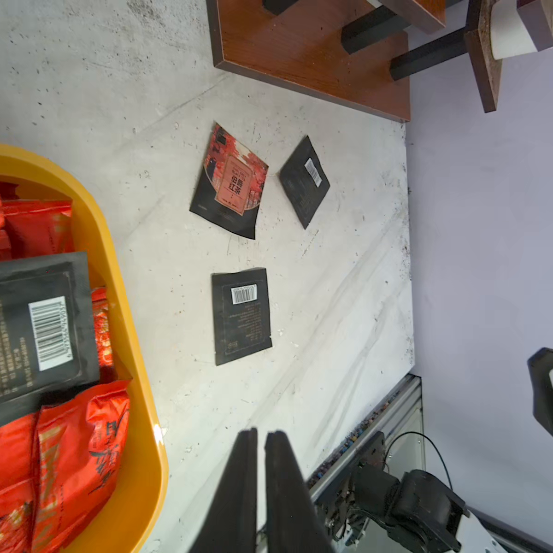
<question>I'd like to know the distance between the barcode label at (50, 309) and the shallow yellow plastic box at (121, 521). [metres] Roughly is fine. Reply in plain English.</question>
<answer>distance from the barcode label at (50, 309) to the shallow yellow plastic box at (121, 521) is roughly 0.15 metres</answer>
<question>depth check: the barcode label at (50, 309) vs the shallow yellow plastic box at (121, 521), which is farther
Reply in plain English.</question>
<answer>Between the barcode label at (50, 309) and the shallow yellow plastic box at (121, 521), the object deeper in the scene is the shallow yellow plastic box.</answer>
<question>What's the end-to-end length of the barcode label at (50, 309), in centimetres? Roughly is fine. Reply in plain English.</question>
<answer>The object referred to as the barcode label at (50, 309) is roughly 4 centimetres long.</answer>
